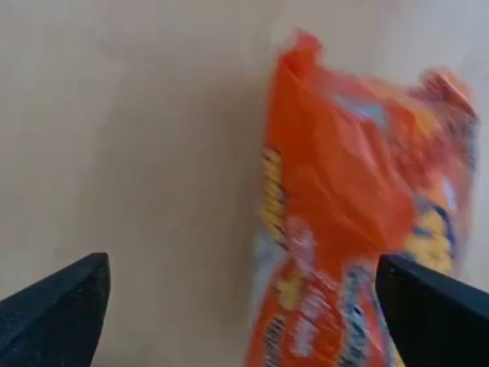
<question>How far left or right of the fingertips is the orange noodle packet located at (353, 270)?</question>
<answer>34 millimeters to the right.</answer>
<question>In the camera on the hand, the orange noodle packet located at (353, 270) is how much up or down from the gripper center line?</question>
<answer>7 millimeters down.</answer>
